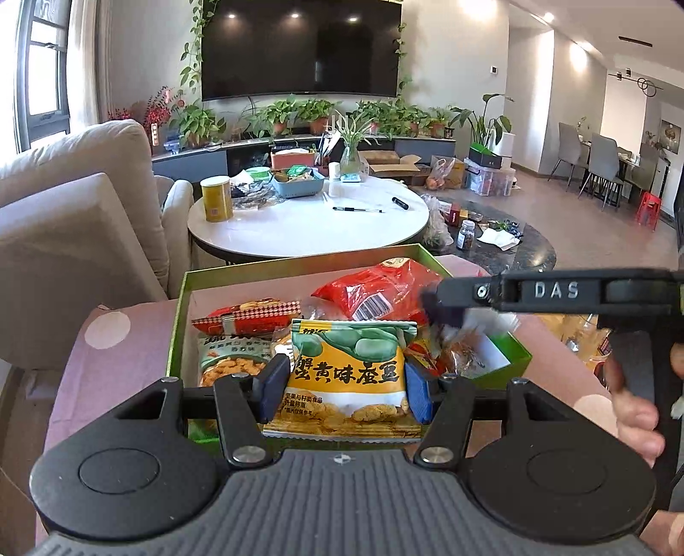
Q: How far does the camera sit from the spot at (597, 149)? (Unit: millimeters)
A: about 2669 millimeters
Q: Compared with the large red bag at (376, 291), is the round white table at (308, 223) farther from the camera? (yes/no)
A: yes
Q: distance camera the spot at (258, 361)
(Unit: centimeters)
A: about 24.3 centimeters
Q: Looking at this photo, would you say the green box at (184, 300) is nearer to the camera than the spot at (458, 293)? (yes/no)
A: no
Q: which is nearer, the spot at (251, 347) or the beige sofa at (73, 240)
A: the spot at (251, 347)
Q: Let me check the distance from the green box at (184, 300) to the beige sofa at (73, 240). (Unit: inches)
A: about 8.6 inches
